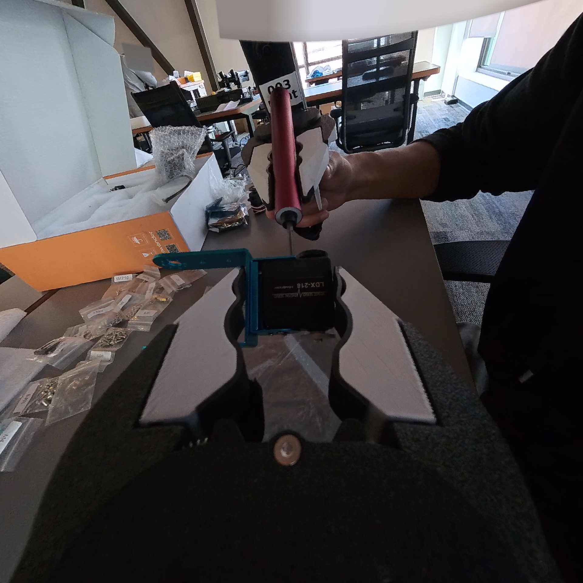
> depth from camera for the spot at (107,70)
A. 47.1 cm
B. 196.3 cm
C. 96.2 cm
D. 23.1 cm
A.
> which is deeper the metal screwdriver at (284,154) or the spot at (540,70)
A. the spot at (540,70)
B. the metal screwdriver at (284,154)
A.
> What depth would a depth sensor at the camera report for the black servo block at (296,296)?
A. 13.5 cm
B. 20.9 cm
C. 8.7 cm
A.
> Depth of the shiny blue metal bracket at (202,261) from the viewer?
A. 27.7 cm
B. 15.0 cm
B.
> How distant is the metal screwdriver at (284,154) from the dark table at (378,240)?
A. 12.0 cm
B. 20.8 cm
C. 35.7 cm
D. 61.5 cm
B.
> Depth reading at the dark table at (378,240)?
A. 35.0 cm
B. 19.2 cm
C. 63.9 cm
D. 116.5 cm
A.
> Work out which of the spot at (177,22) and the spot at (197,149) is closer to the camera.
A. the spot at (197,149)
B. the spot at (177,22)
A.
